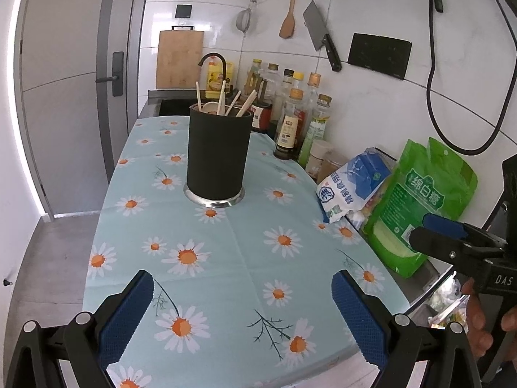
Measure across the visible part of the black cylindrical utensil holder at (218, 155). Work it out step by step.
Physical span ≈ 10.1 cm
Edge pixels: (188, 140), (248, 148)
Apparent span = √((248 − 188)² + (148 − 140)²) = 61 px
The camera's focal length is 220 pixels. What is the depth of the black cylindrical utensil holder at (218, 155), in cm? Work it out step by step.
Distance = focal length × physical span ÷ apparent span = 220 × 10.1 ÷ 61 = 36.4 cm
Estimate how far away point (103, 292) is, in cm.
22.8
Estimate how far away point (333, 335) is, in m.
0.232
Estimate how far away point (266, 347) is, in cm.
21.5
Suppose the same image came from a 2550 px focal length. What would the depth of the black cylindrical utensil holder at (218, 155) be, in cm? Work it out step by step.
Distance = focal length × physical span ÷ apparent span = 2550 × 10.1 ÷ 61 = 422.2 cm
